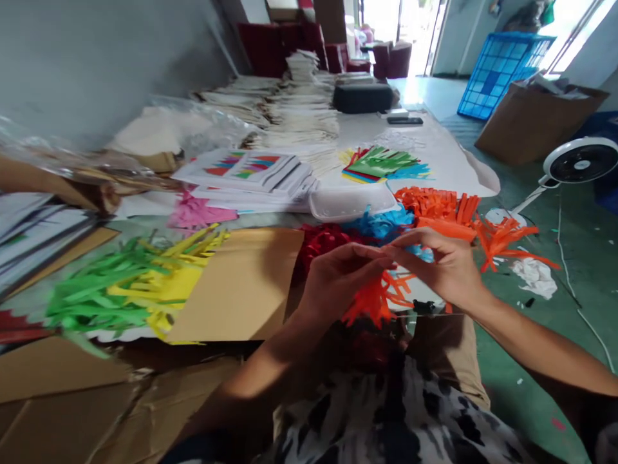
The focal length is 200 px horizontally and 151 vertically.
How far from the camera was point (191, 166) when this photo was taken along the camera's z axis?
0.59 meters

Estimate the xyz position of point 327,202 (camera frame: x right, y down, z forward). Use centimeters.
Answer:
(4.6, -9.4, 50.5)

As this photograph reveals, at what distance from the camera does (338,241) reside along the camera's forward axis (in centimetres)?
40.5

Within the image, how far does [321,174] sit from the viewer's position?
633 mm

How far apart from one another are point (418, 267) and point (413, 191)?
41.7 centimetres

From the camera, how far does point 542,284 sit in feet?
0.90

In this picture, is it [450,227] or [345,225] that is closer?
[450,227]

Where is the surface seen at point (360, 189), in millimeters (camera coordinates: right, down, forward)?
(133, -149, 516)

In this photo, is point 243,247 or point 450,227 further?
point 243,247

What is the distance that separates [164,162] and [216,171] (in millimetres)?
347

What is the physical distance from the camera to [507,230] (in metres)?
0.33

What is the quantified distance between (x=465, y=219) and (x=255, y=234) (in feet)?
1.64

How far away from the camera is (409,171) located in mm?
585

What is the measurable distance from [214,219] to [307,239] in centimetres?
27.1

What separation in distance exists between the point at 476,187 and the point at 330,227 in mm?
462

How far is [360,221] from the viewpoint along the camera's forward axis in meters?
0.44

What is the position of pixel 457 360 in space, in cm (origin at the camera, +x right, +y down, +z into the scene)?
(33.5, 39.9, 38.8)

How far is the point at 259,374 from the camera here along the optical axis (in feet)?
0.81

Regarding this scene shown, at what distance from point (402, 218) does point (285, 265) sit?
0.28 metres

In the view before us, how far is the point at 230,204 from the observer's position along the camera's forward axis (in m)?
0.59
